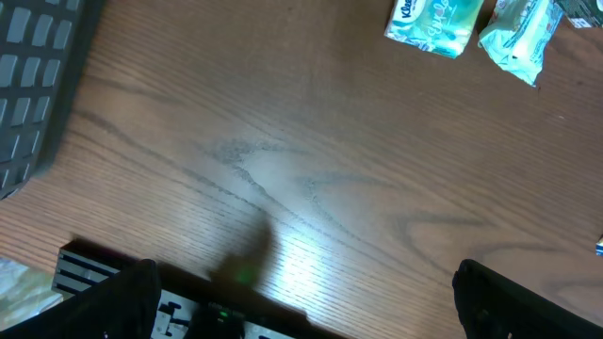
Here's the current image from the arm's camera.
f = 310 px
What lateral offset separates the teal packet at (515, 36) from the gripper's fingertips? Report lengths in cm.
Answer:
Should be 18.2 cm right.
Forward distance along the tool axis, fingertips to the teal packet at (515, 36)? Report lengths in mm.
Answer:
I'd say 212 mm.
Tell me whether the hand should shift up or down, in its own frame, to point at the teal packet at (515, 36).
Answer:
It's up.
